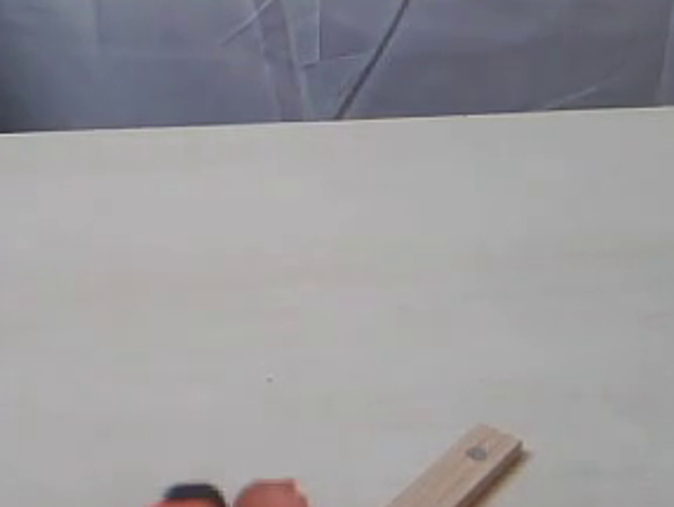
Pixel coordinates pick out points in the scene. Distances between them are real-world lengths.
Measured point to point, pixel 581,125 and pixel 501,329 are 24 cm apart.
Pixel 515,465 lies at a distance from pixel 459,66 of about 48 cm.
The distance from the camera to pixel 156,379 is 47 cm.
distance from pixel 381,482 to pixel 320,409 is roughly 5 cm
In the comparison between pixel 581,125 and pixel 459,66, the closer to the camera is pixel 581,125.
